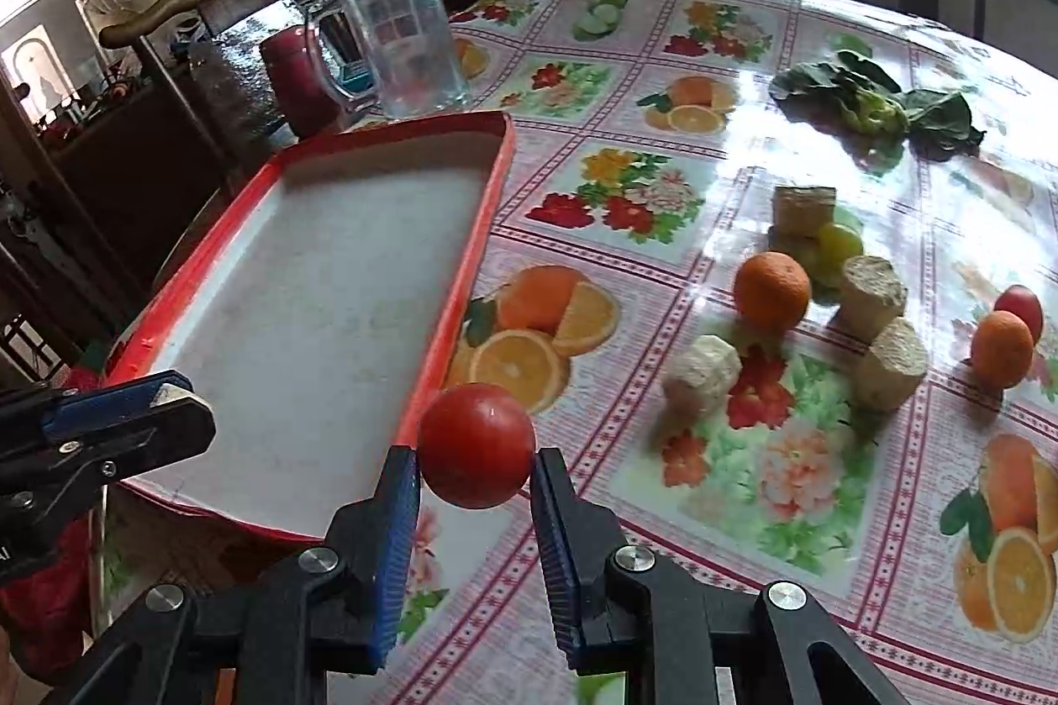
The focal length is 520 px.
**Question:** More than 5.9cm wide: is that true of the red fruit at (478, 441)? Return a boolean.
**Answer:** false

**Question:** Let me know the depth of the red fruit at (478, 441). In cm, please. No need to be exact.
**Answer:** 11

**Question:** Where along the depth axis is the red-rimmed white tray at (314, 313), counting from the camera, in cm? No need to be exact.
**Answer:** 29

